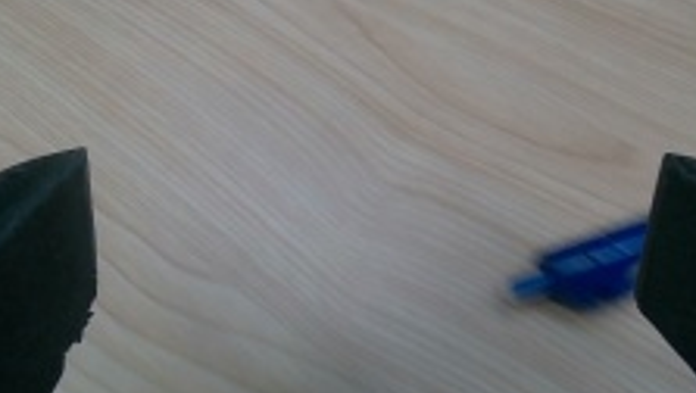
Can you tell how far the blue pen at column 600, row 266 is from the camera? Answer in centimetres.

15.9

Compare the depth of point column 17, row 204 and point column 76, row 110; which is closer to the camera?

point column 17, row 204

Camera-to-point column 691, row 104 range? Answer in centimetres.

19.7

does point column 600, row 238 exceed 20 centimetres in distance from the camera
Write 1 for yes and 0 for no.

0

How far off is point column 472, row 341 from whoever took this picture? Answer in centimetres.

15.9

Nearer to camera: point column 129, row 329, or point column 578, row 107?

point column 129, row 329

